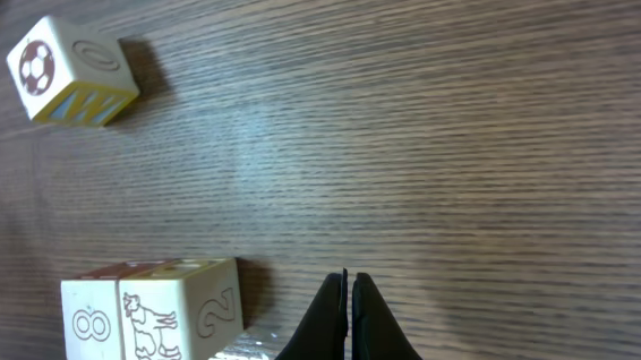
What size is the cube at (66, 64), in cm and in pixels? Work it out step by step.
Actual size ≈ 4.6 cm
Opposite edges: (46, 16), (93, 125)
Apparent size = √((93 - 46)² + (125 - 16)²) = 119 px
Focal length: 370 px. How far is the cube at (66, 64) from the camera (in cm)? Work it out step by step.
Depth = focal length · actual size / apparent size = 370 · 4.6 / 119 = 14.3 cm
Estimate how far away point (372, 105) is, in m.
0.128
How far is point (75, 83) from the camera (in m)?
0.137
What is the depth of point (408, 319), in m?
0.124
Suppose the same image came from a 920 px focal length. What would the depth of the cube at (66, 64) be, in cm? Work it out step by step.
Depth = focal length · actual size / apparent size = 920 · 4.6 / 119 = 35.6 cm
